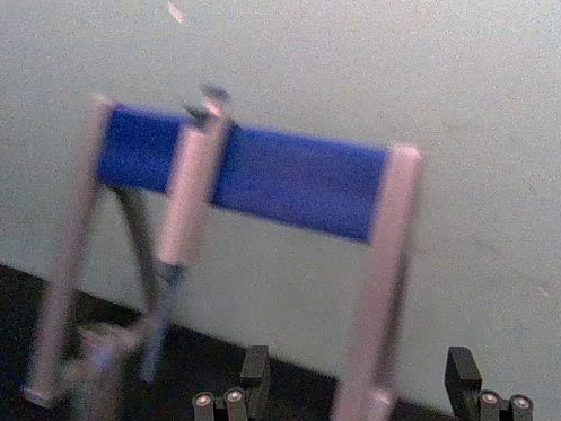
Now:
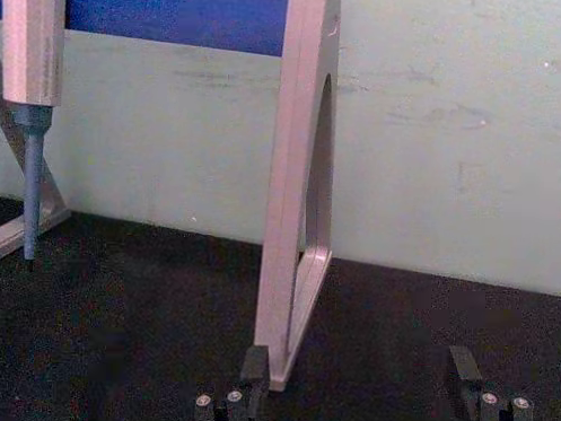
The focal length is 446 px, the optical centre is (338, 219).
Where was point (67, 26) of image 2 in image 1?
[212, 204]
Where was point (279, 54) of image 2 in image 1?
[370, 234]
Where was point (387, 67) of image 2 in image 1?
[460, 233]
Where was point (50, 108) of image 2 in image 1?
[188, 268]
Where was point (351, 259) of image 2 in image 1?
[420, 400]
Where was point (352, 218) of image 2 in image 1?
[423, 362]
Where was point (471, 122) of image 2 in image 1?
[537, 286]
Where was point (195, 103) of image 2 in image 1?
[293, 248]
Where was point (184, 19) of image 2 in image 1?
[299, 206]
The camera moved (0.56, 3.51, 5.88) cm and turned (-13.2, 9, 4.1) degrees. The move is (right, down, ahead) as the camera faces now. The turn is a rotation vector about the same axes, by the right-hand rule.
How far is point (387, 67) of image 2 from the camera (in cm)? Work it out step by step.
Same point in image 1: (460, 233)
Lens distortion: small
Corrected for the turn = (460, 233) rotated by (13.2, -9, -4.1) degrees = (386, 124)
Shift in y = 124 - 67 = 57 px
Pixels from centre = 124 - 219 = -95 px
Depth = (focal length * move down - pixels from centre * move ahead) / shift = (446 * 3.51 - (-95) * 5.88) / 57 = (1565.46 - (-558.6)) / 57 = 2124.06 / 57 = 37.3 cm
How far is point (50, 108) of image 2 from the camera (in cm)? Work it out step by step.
Same point in image 1: (188, 268)
Lens distortion: small
Corrected for the turn = (188, 268) rotated by (13.2, -9, -4.1) degrees = (106, 178)
Shift in y = 178 - 108 = 70 px
Pixels from centre = 178 - 219 = -41 px
Depth = (focal length * move down - pixels from centre * move ahead) / shift = (446 * 3.51 - (-41) * 5.88) / 70 = (1565.46 - (-241.08)) / 70 = 1806.54 / 70 = 25.8 cm
